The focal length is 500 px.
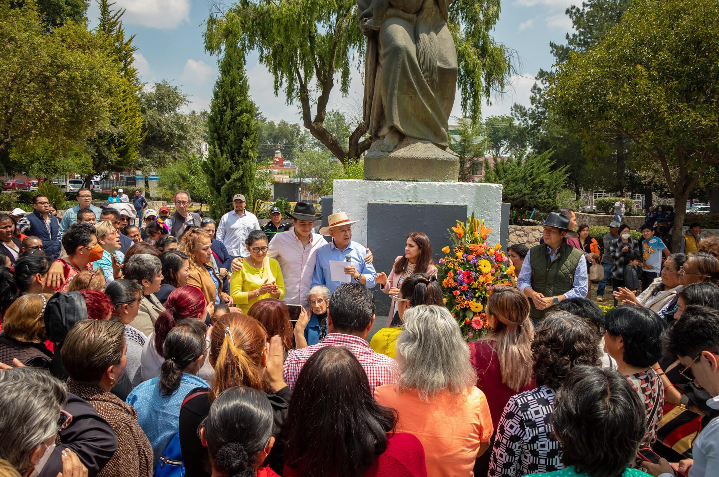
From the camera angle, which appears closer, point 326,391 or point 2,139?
point 326,391

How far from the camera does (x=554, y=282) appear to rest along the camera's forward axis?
441 cm

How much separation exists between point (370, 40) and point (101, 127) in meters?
21.7

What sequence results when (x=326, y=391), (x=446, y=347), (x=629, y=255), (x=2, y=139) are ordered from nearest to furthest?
(x=326, y=391), (x=446, y=347), (x=629, y=255), (x=2, y=139)

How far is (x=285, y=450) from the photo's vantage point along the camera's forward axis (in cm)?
179

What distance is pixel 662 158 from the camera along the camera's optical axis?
14828 millimetres

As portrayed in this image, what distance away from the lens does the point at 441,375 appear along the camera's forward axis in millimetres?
2043

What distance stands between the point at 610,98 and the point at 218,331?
44.1 ft

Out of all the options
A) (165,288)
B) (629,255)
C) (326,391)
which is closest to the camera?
(326,391)

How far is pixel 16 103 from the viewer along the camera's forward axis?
1547 cm

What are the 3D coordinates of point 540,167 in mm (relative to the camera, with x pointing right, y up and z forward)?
(6696, 2638, 18312)

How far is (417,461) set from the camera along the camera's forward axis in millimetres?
1728

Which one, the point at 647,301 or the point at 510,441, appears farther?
the point at 647,301

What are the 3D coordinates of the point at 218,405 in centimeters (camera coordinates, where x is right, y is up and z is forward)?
(-47, -56, 167)

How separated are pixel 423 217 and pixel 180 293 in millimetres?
2998

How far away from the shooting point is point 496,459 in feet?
6.70

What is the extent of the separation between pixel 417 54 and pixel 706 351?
448cm

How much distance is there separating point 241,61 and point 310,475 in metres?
16.1

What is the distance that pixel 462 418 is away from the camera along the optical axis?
6.69 feet

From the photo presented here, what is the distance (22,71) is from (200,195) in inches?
276

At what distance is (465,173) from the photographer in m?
29.3

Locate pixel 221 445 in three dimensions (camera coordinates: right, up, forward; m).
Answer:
(-0.46, -0.68, 1.64)

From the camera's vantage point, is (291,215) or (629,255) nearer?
(291,215)
